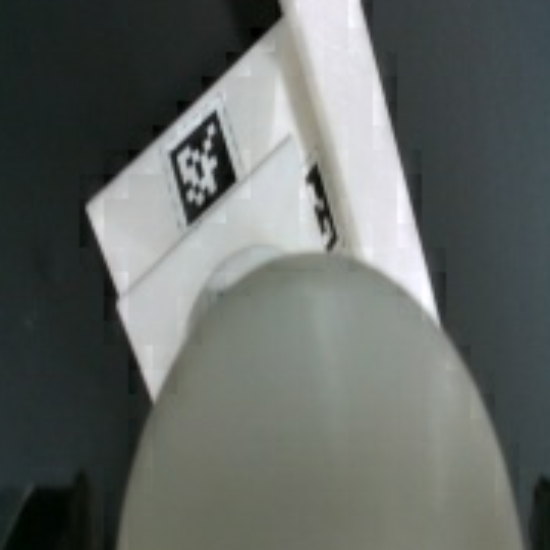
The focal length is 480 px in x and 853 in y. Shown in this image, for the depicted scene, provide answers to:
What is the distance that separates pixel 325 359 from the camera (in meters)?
0.072

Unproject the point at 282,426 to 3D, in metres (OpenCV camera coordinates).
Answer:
(0.001, 0.012, 0.070)

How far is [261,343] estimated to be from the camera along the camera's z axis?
72 mm

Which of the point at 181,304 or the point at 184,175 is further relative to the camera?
the point at 184,175

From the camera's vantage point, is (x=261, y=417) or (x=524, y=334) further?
(x=524, y=334)

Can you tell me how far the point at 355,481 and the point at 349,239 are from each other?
0.124 metres

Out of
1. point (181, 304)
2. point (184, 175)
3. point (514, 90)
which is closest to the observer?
point (181, 304)

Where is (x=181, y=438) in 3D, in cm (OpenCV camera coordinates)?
(-1.4, 1.3, 7.0)

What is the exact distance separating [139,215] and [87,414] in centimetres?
5.7

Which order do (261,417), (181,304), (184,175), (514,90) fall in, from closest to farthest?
(261,417), (181,304), (184,175), (514,90)

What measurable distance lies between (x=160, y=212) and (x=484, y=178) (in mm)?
140

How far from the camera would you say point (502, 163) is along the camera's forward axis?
0.703 feet

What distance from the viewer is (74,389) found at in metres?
0.202

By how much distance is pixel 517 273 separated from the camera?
0.223 metres

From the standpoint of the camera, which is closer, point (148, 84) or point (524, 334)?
point (148, 84)

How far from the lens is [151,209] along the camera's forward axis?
0.182 m

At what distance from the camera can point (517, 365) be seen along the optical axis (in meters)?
0.229

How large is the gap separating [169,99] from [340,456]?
0.142 m

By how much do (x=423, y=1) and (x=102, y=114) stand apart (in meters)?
0.132

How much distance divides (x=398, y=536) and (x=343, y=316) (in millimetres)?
20

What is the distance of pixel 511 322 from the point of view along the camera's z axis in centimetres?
22.5

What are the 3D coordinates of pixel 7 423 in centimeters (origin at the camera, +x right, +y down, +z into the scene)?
(-10.9, 3.4, 20.0)

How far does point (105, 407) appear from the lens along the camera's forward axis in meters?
0.205
